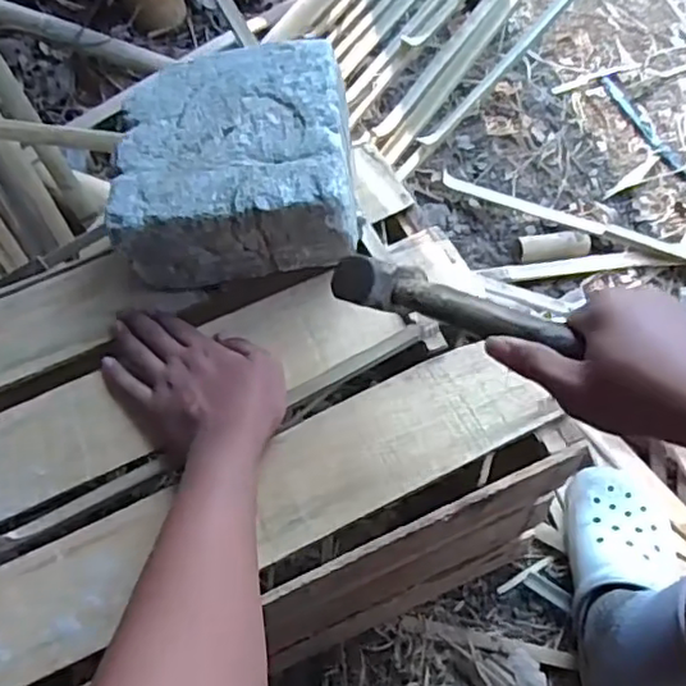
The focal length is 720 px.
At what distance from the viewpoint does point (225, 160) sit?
0.582 metres

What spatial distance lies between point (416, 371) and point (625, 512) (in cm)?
36.0

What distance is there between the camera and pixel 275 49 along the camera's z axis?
63.9 centimetres

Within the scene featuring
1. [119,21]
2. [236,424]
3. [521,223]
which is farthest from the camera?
[119,21]

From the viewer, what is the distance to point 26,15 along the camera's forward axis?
1.099m

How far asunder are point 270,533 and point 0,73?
679 millimetres

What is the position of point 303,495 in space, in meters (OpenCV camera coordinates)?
(-0.029, 0.116, 0.544)

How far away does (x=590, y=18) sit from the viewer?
4.067 feet

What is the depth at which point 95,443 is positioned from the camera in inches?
22.76

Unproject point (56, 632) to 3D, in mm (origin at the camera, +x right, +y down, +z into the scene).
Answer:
(-203, 206, 511)

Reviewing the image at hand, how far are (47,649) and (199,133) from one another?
41.2cm

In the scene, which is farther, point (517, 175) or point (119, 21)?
point (119, 21)

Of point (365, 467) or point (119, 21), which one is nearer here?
point (365, 467)

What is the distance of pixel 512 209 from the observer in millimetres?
1071

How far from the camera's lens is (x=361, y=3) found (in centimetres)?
118.9

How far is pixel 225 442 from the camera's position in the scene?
1.607 ft

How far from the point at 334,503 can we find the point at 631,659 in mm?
349

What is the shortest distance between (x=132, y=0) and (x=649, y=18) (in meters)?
0.883

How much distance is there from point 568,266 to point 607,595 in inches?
18.49

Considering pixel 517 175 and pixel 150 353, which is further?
pixel 517 175

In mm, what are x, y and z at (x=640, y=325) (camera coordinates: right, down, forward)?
(160, -9, 387)

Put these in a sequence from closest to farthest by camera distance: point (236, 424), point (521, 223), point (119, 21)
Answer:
point (236, 424) < point (521, 223) < point (119, 21)

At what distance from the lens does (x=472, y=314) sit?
1.492ft
